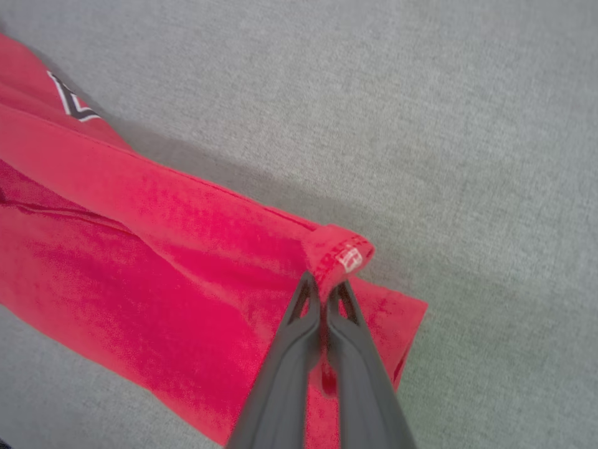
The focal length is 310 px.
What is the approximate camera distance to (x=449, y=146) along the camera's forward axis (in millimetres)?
176

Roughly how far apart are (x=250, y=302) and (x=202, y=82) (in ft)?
0.484

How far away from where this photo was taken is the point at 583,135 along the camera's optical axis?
0.170 metres

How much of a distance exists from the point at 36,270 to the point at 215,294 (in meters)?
0.108

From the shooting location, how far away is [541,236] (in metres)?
0.160

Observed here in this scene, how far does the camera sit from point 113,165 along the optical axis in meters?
0.157

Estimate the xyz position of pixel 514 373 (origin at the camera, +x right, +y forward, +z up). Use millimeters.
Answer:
(111, 149, -77)

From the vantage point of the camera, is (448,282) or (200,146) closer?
(448,282)

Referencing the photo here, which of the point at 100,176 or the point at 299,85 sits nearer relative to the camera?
the point at 100,176

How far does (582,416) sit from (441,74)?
206 millimetres

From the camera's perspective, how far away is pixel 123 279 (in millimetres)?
170

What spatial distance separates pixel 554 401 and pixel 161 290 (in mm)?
211

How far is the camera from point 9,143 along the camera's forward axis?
0.569 ft

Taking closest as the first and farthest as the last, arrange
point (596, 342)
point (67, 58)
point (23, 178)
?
point (596, 342), point (23, 178), point (67, 58)

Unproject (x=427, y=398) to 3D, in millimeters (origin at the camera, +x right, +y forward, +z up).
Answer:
(66, 154, -90)

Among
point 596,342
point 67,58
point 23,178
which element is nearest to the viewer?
point 596,342

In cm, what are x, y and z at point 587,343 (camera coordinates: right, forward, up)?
(15.1, 14.7, -6.3)

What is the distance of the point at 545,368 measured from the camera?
0.148 metres

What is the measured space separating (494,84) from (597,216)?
0.098 metres

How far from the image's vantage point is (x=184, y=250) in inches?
6.01

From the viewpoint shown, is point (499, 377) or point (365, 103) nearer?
point (499, 377)

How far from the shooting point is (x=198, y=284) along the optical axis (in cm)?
16.0

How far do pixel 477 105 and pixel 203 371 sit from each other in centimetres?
21.6
